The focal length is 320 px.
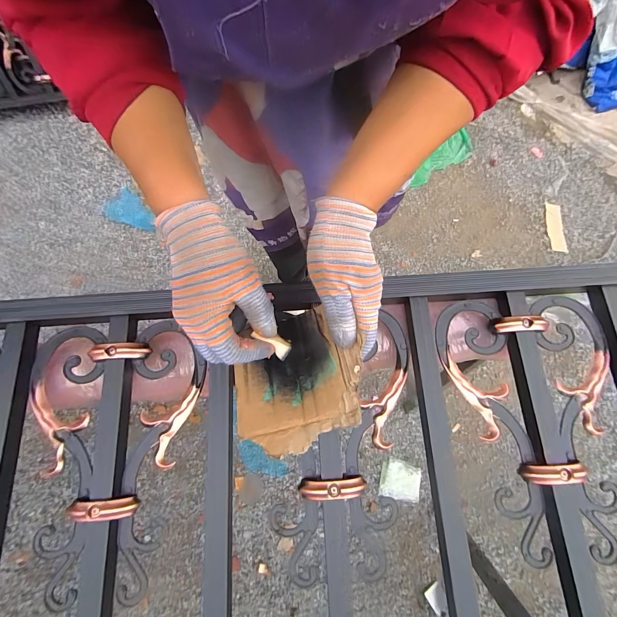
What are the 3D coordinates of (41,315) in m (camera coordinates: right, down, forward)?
(-0.371, 0.009, 0.443)

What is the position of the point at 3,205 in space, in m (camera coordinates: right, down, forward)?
(-1.184, -0.398, 1.236)

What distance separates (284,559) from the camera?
889 millimetres

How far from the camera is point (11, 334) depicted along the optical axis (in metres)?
0.418

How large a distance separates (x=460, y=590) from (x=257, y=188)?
1.859 ft

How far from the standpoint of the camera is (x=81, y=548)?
0.364m

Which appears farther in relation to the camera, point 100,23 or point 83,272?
point 83,272

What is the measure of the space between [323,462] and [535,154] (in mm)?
1569

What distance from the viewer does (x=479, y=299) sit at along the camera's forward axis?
45.7 centimetres

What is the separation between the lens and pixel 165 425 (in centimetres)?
40.4

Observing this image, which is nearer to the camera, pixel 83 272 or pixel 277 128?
pixel 277 128

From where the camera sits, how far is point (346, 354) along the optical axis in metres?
0.291

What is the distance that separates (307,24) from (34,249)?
4.674 ft

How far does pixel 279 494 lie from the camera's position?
941 millimetres

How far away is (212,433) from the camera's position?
15.53 inches

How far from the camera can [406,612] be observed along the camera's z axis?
2.852 ft

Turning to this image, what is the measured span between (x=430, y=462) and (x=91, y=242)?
1326 mm

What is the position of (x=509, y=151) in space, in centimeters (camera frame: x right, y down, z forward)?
(83.9, -65.7, 132.9)

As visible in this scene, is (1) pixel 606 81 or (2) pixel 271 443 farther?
(1) pixel 606 81

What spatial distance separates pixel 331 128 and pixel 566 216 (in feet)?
4.549

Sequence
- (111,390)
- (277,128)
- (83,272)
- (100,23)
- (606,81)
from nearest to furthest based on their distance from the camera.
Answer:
(100,23)
(277,128)
(111,390)
(83,272)
(606,81)

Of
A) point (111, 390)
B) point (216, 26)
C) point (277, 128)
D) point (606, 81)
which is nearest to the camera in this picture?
point (216, 26)

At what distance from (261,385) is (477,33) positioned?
31.7cm
